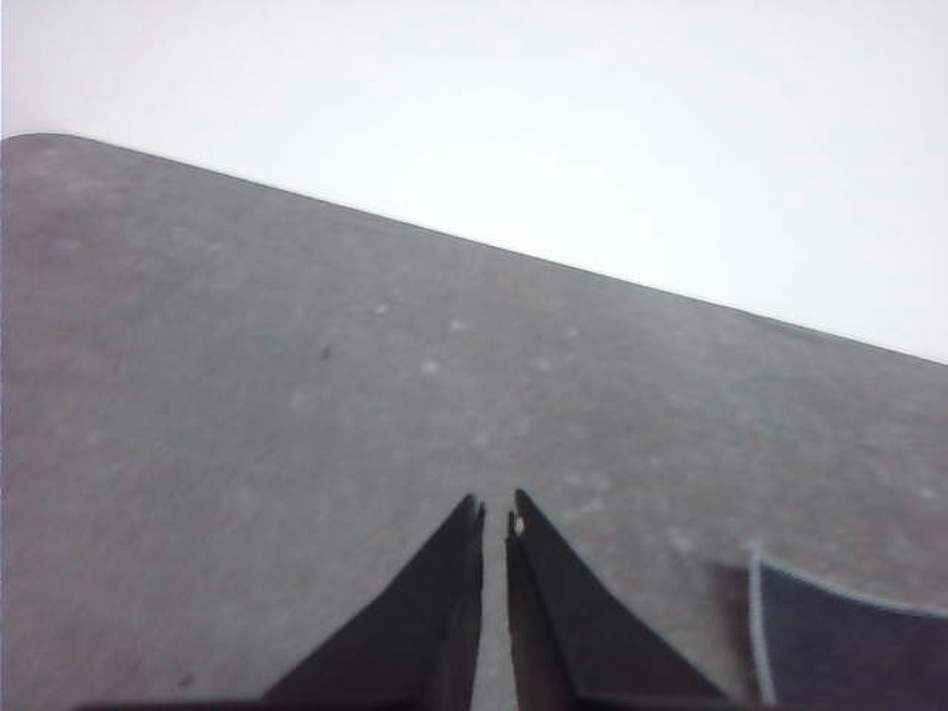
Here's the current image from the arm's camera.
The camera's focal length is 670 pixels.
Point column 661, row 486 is 0.000 metres above the tabletop.
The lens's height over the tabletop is 0.283 metres.
